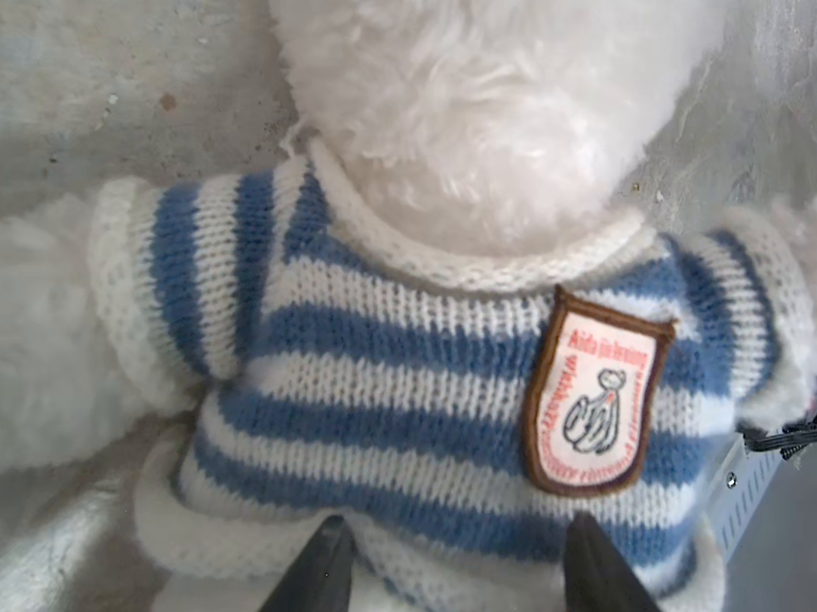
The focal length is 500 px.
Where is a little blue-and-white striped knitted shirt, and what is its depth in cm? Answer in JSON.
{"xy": [357, 342], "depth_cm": 8.9}
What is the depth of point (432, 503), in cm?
9.2
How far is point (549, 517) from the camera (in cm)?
9.3
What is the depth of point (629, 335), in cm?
9.3
